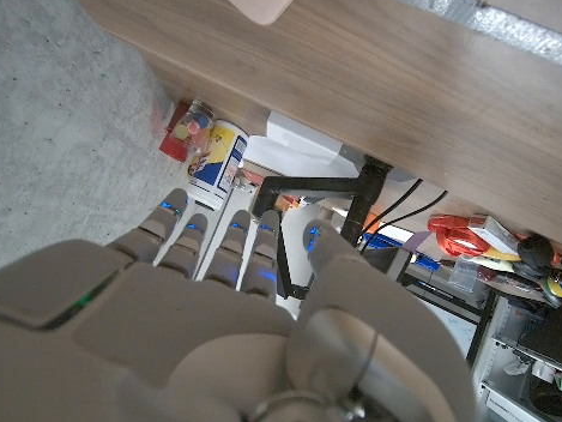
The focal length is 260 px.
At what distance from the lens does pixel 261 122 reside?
0.615m

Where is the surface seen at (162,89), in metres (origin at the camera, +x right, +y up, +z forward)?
(-0.312, 0.294, 0.684)

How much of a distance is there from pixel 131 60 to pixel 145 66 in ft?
0.166

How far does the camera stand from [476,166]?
0.352m

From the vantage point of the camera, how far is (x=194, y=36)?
1.127 feet

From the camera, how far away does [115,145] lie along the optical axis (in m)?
0.594

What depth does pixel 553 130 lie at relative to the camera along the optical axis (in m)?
0.252

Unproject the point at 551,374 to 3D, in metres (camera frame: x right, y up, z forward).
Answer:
(1.549, -0.870, 1.600)

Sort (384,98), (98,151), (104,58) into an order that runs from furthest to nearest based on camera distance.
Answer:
(98,151), (104,58), (384,98)

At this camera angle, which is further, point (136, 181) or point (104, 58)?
point (136, 181)

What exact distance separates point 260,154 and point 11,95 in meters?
0.582

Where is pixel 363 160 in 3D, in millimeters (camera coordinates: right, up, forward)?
(151, 87, 501)

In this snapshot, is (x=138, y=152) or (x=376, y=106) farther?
(x=138, y=152)

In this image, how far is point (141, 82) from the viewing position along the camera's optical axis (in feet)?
1.964

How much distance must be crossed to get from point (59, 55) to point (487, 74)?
1.793ft

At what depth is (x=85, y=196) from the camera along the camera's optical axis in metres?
0.557

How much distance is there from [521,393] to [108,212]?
2.608 metres

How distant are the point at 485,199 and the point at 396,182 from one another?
15.6 cm

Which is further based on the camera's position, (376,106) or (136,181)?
(136,181)

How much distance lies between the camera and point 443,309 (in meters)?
1.882

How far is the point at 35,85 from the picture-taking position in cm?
37.5

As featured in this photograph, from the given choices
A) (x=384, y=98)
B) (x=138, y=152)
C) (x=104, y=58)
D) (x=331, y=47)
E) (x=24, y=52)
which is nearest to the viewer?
(x=331, y=47)

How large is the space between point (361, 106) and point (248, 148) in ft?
1.803
